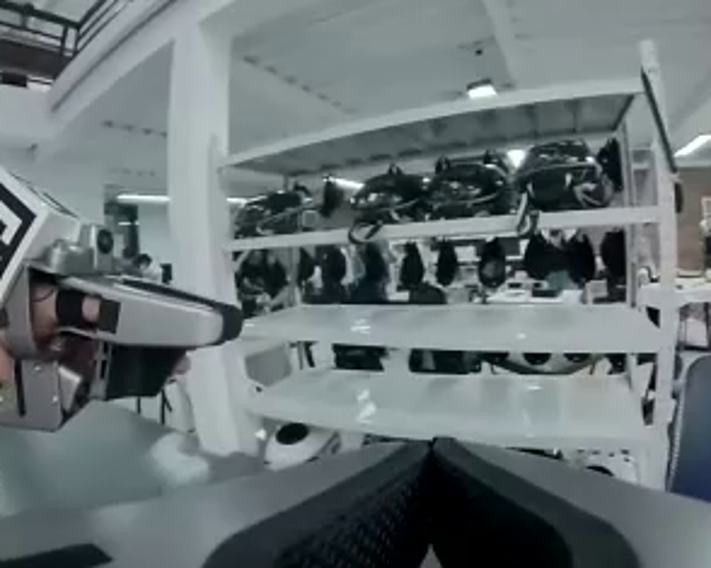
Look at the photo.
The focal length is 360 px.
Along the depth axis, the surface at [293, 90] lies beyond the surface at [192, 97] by 1.30m.
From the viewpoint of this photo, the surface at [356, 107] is 3.50m away.
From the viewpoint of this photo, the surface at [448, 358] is 2.30m away.
